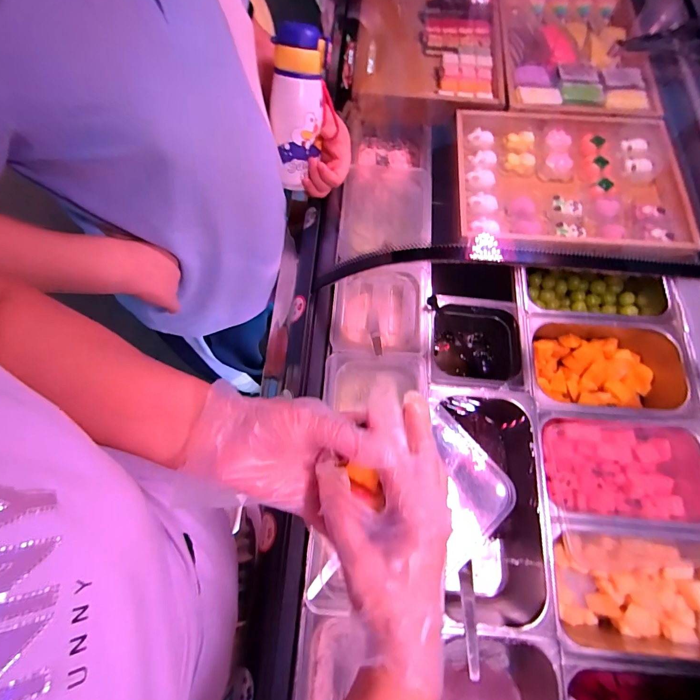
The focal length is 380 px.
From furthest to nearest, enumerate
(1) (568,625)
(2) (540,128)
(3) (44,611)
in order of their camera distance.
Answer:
1. (2) (540,128)
2. (1) (568,625)
3. (3) (44,611)

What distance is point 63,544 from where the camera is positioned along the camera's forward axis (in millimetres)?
191

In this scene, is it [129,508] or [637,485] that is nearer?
[129,508]

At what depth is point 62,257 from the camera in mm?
431

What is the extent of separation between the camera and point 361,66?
3.248ft

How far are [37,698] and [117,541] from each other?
71 millimetres

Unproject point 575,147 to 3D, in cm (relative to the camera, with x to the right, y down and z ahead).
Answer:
(44.0, -39.4, 74.4)

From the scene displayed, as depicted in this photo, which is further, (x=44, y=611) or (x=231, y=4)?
(x=231, y=4)

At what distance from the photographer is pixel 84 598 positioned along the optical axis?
19.3 cm

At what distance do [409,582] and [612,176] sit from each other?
0.824 m

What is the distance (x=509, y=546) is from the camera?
0.581 meters

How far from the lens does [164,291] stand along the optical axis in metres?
0.525

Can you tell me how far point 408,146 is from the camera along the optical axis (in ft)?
2.756

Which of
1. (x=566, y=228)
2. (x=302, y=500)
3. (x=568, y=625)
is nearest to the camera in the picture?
(x=302, y=500)

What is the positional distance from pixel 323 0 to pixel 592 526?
4.262ft

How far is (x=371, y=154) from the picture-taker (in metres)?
0.860

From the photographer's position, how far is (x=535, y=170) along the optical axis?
0.740m

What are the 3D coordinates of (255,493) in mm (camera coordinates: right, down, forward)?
(-70, 107, 278)

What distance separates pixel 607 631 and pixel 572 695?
9.9 cm

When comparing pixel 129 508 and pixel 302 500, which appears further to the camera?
pixel 302 500

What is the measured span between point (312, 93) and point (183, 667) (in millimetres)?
707

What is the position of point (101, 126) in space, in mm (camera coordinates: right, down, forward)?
(-250, -223, 382)

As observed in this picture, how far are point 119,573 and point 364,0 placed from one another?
51.34 inches
